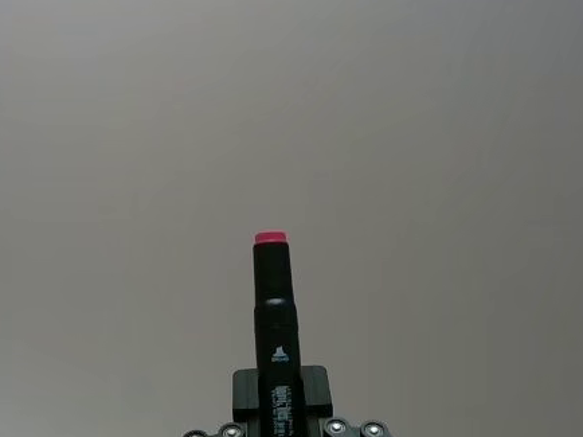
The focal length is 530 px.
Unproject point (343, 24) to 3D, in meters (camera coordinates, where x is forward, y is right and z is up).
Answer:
(0.410, 0.039, 0.149)

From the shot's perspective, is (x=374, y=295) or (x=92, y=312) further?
(x=92, y=312)

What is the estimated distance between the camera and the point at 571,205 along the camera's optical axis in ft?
1.241

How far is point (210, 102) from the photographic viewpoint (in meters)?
0.456

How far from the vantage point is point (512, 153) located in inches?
15.19

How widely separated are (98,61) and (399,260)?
325mm

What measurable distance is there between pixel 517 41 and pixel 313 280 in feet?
0.771

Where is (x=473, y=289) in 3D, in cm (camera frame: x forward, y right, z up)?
(40.8, 13.8, -5.4)

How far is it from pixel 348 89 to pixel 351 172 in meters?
0.065

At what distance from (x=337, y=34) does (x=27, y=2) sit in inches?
12.19

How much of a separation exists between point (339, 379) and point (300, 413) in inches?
12.83

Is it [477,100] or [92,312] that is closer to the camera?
[477,100]

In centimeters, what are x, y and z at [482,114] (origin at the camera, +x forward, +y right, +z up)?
(38.8, 13.8, 7.4)

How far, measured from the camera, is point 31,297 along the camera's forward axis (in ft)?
1.814

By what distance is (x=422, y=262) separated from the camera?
16.45 inches

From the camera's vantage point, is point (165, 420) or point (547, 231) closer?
point (547, 231)

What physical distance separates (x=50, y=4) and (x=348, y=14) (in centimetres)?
28.8

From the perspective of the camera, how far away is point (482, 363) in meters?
0.414

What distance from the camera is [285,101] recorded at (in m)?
0.434

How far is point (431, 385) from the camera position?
1.408 ft

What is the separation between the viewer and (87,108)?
0.496 meters
